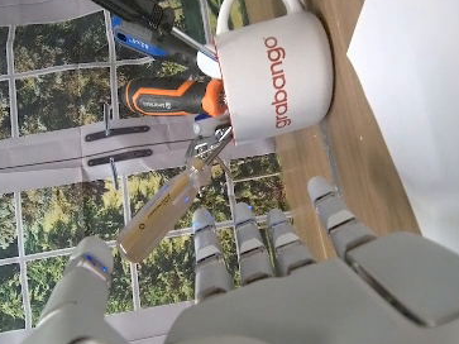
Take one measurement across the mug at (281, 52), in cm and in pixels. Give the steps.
True size ≈ 8.8 cm
Edge pixels: (220, 64), (329, 44)
Size in the image = √((329 - 220)² + (64 - 44)²) = 111 px
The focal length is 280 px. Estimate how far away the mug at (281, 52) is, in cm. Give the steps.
Distance = focal length · true size / size in the image = 280 · 8.8 / 111 = 22.2 cm
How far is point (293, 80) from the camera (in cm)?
22.4
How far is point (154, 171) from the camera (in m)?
0.532
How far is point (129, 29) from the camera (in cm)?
28.1
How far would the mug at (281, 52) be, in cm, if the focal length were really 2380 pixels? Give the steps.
Distance = focal length · true size / size in the image = 2380 · 8.8 / 111 = 188.7 cm
